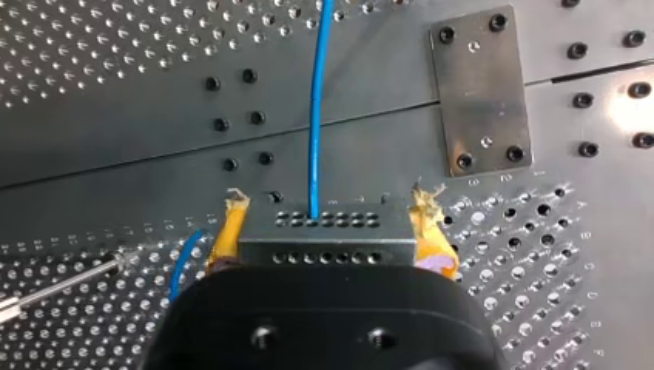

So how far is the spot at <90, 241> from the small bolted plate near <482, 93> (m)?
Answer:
0.343 m
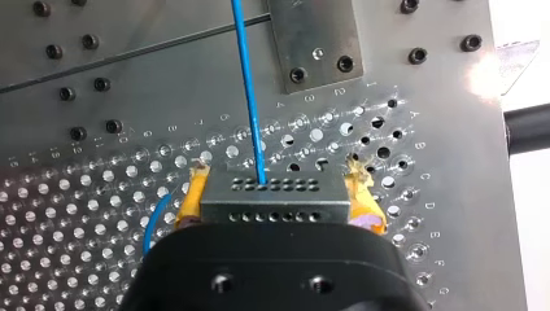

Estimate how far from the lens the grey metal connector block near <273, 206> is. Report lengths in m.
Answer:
0.104 m
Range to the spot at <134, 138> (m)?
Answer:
0.293 m
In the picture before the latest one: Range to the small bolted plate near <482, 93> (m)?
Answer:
0.317 m
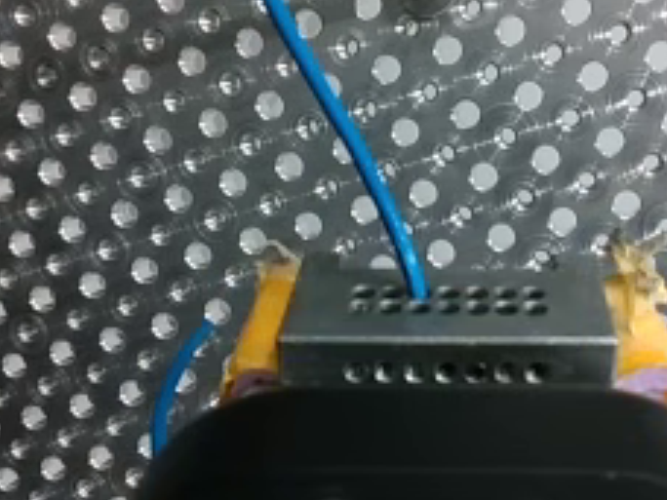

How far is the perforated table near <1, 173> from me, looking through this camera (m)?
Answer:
0.321 m
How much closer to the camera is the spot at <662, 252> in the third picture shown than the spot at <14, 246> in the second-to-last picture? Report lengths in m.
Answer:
0.051 m
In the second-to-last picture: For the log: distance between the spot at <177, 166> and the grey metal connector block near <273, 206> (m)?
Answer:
0.203 m
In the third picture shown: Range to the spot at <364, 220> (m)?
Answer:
0.293 m
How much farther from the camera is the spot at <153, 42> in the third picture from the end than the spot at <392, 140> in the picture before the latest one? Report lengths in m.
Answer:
0.102 m
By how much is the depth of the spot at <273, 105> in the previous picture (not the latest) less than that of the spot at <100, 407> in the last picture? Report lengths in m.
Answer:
0.043 m
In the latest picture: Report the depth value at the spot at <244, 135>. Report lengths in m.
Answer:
0.298 m
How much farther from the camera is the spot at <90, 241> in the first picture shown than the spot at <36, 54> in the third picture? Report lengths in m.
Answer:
0.098 m
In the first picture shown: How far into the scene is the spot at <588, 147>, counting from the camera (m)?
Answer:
0.306 m
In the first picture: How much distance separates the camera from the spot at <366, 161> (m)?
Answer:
0.351 m
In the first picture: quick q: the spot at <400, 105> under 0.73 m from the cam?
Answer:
yes
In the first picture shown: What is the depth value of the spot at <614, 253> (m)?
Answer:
0.312 m
